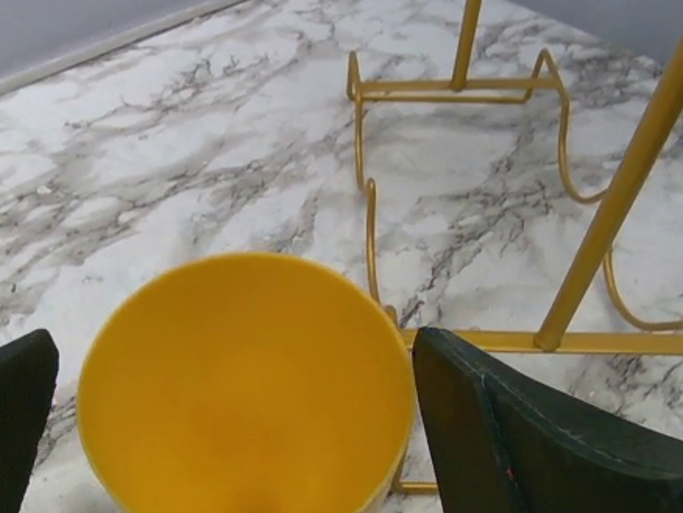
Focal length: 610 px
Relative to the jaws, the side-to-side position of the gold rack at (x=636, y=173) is 0.138 m to the right.
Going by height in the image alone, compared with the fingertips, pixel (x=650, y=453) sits lower.
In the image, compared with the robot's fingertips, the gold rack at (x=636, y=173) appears higher.
